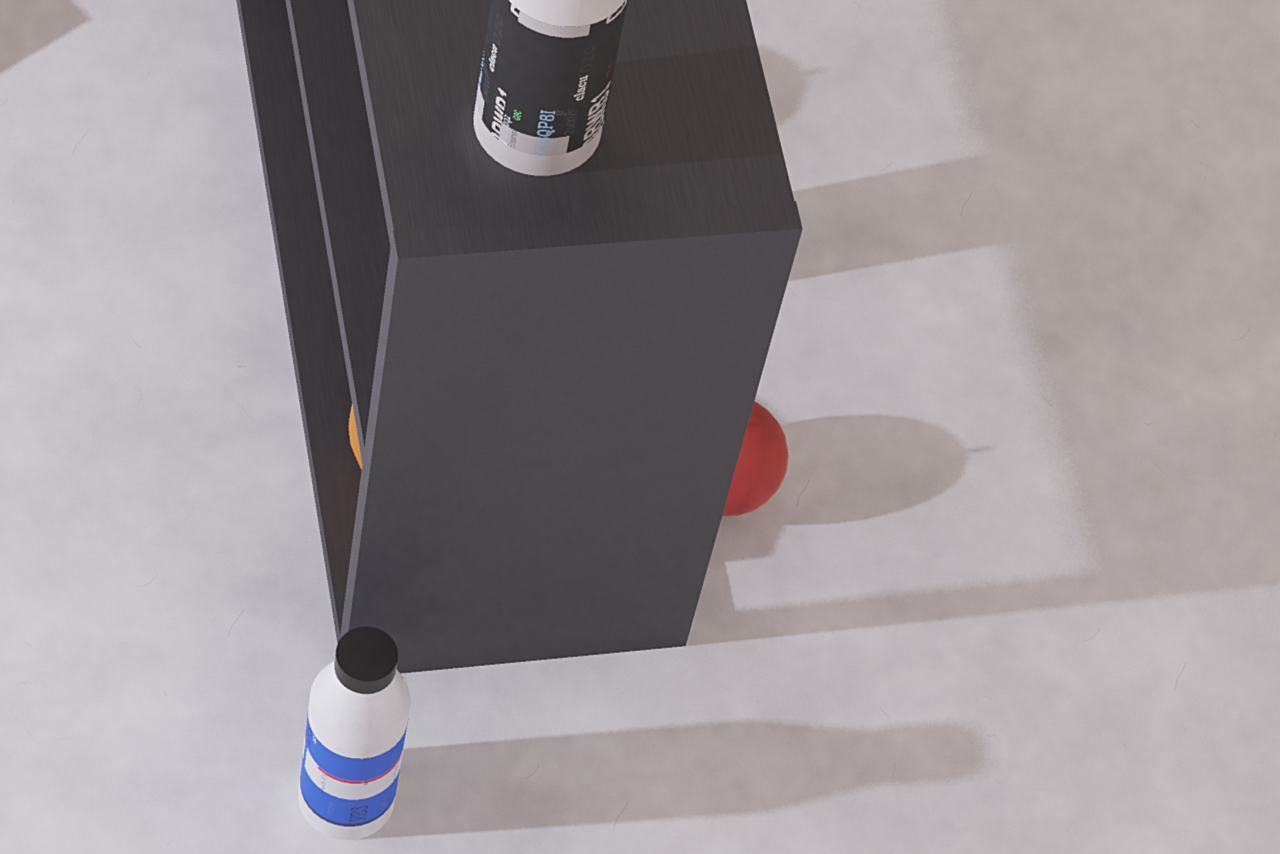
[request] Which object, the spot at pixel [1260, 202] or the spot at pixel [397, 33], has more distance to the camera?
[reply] the spot at pixel [1260, 202]
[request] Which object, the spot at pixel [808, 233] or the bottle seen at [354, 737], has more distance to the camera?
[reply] the spot at pixel [808, 233]
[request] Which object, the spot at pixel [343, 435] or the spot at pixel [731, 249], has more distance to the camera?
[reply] the spot at pixel [343, 435]
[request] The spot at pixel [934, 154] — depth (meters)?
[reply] 2.3 meters
